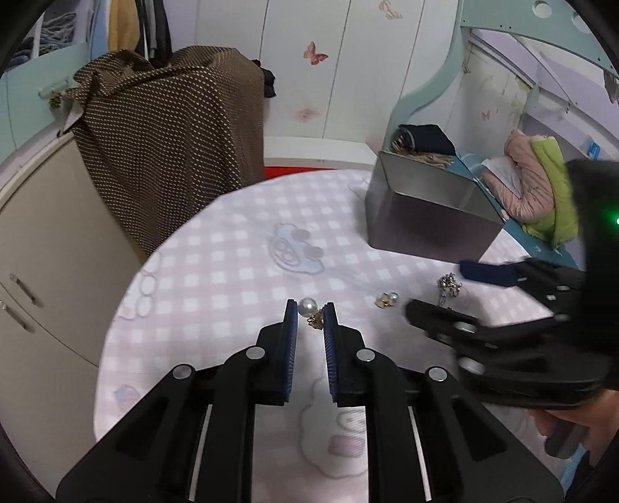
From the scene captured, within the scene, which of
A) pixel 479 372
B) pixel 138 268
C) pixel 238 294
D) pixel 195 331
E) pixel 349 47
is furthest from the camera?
pixel 349 47

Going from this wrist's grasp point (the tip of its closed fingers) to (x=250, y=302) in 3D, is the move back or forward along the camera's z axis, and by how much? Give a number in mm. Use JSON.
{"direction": "forward", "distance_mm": 47}

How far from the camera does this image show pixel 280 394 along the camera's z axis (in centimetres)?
6.6

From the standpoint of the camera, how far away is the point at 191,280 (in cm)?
18.2

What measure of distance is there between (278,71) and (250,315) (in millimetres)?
1233

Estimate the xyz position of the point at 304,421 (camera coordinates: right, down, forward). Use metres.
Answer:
(-0.003, 0.109, 0.121)

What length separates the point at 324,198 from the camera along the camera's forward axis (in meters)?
0.282

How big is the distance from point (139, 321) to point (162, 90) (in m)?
0.515

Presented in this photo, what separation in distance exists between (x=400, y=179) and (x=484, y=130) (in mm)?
1651

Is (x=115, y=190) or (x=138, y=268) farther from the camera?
(x=138, y=268)

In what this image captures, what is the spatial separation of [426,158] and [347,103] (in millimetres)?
519

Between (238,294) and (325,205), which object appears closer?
(238,294)

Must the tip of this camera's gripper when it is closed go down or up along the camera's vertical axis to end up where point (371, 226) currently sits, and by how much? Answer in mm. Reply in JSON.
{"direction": "up", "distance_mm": 57}

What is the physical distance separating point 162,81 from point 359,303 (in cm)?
59.2

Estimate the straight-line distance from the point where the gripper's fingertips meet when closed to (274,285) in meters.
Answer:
0.067

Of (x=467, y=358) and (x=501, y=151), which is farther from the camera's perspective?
(x=501, y=151)

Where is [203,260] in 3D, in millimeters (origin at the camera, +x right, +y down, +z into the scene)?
(-95, 11, 198)

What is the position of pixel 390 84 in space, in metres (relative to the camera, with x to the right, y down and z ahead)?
(0.447, -0.912, 1.028)

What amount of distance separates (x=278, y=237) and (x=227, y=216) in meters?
0.064

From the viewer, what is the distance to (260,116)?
30.69 inches

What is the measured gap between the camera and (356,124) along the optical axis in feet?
3.981

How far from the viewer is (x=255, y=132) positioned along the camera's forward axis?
2.500 ft

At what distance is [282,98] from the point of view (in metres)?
1.065

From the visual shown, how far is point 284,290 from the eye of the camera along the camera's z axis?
0.619ft

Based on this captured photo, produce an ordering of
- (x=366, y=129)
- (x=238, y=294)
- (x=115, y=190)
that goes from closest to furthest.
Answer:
(x=238, y=294)
(x=115, y=190)
(x=366, y=129)

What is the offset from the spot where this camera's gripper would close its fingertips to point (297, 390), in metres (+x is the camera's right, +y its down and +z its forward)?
(-0.008, 0.057, 0.005)

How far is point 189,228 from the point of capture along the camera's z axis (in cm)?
22.2
